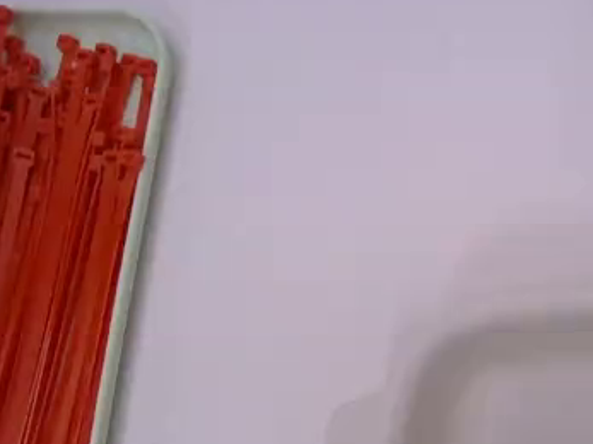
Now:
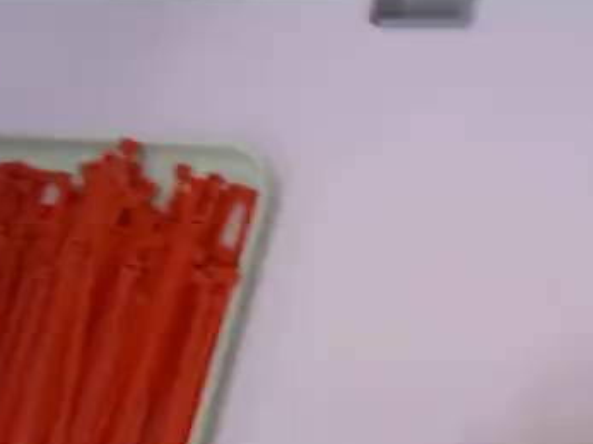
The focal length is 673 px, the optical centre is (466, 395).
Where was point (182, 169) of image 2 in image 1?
[66, 42]
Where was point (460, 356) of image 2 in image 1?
[391, 229]
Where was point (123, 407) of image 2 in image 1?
[31, 311]
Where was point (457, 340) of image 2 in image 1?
[386, 213]
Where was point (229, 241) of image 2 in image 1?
[130, 120]
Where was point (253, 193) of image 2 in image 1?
[151, 64]
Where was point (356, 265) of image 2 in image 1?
[271, 138]
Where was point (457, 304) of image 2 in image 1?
[384, 174]
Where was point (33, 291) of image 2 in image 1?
out of view
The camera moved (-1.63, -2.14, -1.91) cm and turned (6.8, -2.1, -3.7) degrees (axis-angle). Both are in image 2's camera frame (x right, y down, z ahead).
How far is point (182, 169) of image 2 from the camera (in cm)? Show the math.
Match in image 1: (66, 42)
Lens distortion: too large to triangulate
Estimated depth ≈ 39.1 cm
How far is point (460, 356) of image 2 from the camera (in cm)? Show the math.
Match in image 1: (391, 229)
Lens distortion: small
Corrected for the turn = (391, 229) rotated by (-6.8, 2.1, 3.7) degrees = (425, 308)
Disparity in y = 308 - 356 = -48 px
Pixels from centre = 308 - 395 = -87 px
Depth = (focal length · move down - pixels from centre · move ahead) / disparity = (673 · (-2.14) - (-87) · (-1.91)) / (-48) = (-1440.22 - 166.17) / (-48) = -1606.39 / (-48) = 33.5 cm
